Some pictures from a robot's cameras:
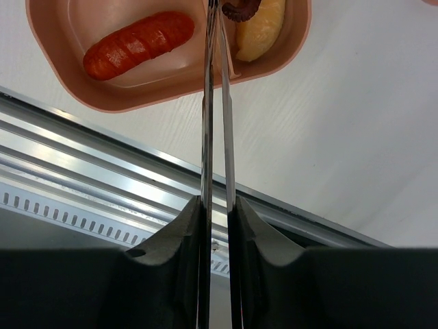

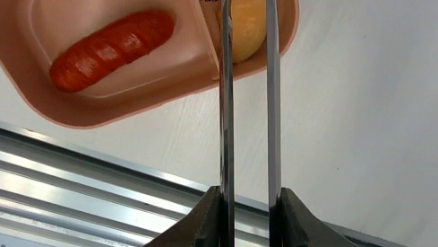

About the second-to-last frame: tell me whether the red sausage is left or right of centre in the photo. left
